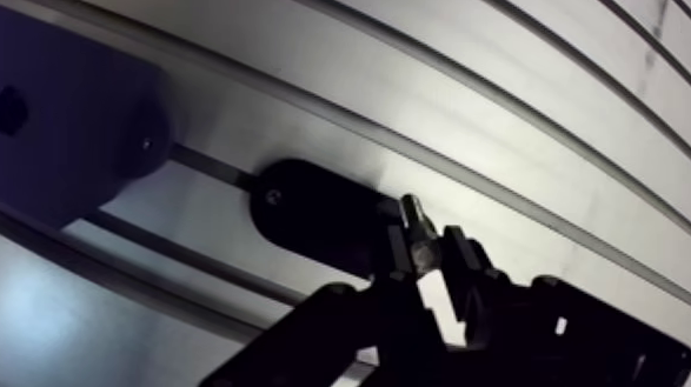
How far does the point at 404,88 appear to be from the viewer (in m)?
0.233

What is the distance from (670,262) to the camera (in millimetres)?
286

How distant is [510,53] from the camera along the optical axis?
238 millimetres

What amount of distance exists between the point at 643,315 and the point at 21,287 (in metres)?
0.432

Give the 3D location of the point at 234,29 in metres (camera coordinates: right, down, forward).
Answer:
(-0.056, -0.083, 0.214)

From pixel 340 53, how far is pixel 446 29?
6.0cm

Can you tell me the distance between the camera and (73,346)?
217mm

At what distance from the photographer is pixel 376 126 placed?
0.787 ft

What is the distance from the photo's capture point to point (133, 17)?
20.4 centimetres

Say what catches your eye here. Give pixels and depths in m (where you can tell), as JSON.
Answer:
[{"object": "bolt", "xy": [416, 215]}, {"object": "slotted table", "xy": [532, 129], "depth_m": 0.248}, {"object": "blue block", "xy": [65, 99], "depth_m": 0.143}]

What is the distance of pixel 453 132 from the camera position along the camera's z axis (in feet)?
0.791

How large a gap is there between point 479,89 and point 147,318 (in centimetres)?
22.4

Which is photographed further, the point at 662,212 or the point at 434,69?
the point at 662,212

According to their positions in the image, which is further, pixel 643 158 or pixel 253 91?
pixel 643 158

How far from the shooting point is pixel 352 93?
229 millimetres

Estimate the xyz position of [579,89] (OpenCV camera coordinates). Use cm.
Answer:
(14.5, -6.5, 24.8)

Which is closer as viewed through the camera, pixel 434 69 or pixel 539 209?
pixel 434 69

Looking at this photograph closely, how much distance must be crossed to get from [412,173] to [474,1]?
0.104m
